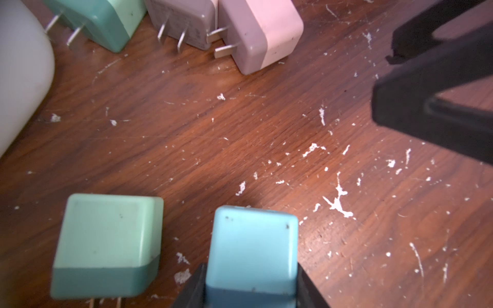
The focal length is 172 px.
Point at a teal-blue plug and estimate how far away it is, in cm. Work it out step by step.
Pixel: (251, 240)
Opposite edges: (209, 256), (297, 256)
Size in the image = 297 - 209 = 88 px
Actual size: about 3.9 cm
Depth = focal length * actual size / size in the image = 172 * 3.9 / 88 = 7.6 cm
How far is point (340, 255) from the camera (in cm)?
12.9
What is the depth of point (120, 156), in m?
0.110
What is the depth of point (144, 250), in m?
0.084
